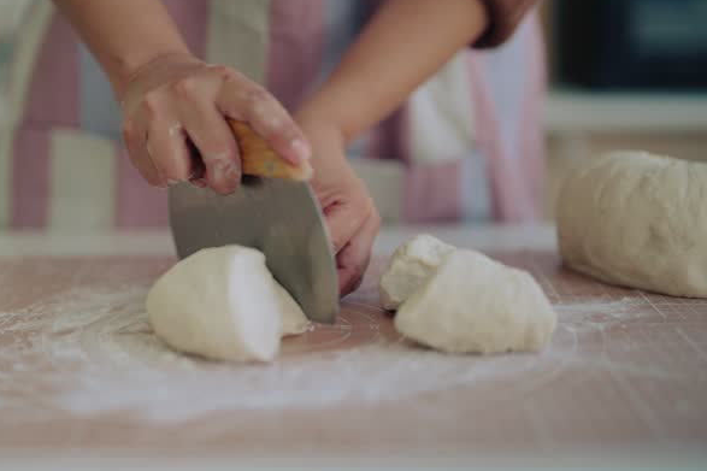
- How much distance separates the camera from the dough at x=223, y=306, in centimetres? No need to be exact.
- ~73 cm.
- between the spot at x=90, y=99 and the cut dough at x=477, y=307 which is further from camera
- The spot at x=90, y=99.
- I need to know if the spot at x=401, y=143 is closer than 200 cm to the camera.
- Yes.
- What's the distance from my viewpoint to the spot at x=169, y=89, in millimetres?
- ~764 mm.
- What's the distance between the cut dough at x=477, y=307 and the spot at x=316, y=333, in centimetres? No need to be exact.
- ~9 cm.
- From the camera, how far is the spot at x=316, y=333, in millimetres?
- ~769 mm.
